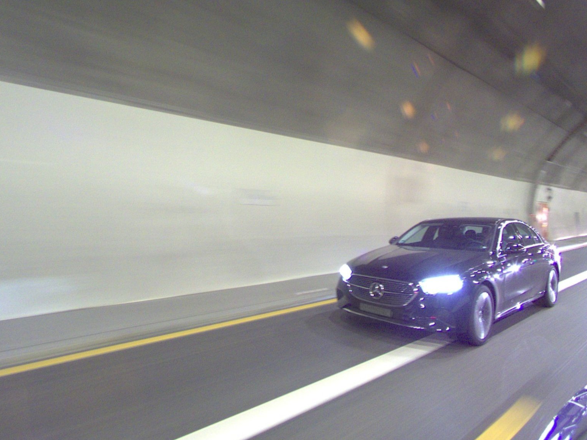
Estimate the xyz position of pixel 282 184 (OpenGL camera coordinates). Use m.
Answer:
(-0.24, 0.74, -8.28)

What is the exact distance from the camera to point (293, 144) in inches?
327

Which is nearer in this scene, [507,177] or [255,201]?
[255,201]

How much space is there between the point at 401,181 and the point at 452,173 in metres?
3.14

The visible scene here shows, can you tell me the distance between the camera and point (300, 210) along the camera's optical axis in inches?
341

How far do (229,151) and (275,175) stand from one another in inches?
49.9

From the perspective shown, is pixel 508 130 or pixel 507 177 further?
pixel 507 177

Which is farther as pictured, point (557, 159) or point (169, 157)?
point (557, 159)

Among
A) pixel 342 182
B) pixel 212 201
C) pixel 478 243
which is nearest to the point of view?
pixel 478 243

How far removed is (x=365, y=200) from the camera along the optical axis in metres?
10.3

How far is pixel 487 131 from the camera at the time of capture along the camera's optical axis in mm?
13859

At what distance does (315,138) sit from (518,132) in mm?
10672

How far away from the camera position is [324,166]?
911 centimetres

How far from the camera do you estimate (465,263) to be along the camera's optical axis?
4472 millimetres

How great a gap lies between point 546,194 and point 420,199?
13143 millimetres

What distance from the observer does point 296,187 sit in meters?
8.60

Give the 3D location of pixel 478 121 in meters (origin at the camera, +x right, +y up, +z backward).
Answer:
(6.13, 3.15, -12.96)

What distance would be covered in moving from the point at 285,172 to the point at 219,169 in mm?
1692

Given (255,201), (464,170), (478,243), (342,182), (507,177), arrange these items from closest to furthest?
(478,243) → (255,201) → (342,182) → (464,170) → (507,177)

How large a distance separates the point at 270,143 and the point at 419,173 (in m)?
6.10

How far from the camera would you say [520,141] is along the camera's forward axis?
16.1 metres

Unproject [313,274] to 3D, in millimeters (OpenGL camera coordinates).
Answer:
(429, -1154, -8495)

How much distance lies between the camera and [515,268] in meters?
5.44
